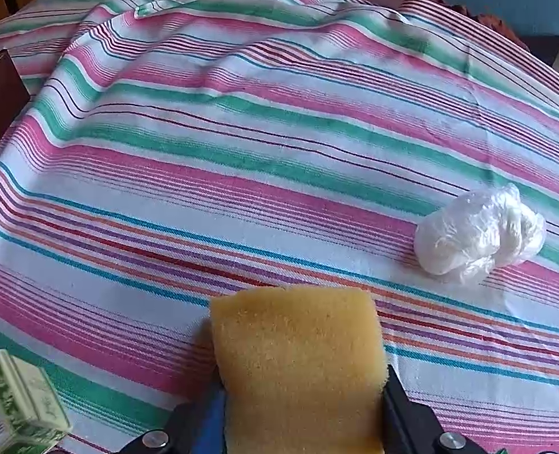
**Question:** Work out how far the spot at pixel (315, 204) is from the camera's viewpoint. Reply in plain English.
**Answer:** Approximately 17.2cm.

**Question:** Work out how far the spot at pixel (363, 181) is from the camera's viewpoint. Reply in plain English.
**Answer:** Approximately 18.3cm.

**Question:** Work out how far the spot at pixel (112, 85) is from the camera's viewpoint. Reply in plain English.
**Answer:** Approximately 22.7cm.

